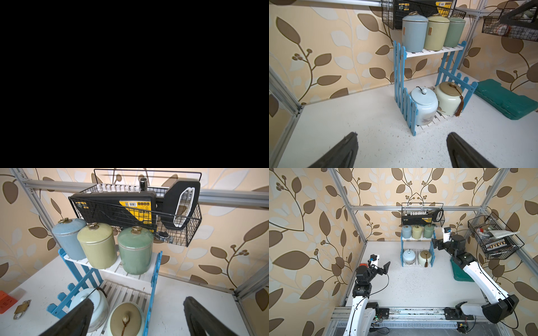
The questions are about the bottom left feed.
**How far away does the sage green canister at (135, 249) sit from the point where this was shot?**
Roughly 18.7 centimetres.

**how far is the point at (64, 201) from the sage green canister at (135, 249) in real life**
56.4 centimetres

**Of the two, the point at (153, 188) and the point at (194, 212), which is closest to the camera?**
The nearer one is the point at (194, 212).

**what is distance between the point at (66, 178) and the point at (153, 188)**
They're about 40.4 centimetres apart.

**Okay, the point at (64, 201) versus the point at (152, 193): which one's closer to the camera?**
Looks like the point at (152, 193).

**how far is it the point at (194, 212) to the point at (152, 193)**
Looks like 13.7 centimetres.

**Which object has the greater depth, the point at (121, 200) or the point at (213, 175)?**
I'd go with the point at (213, 175).

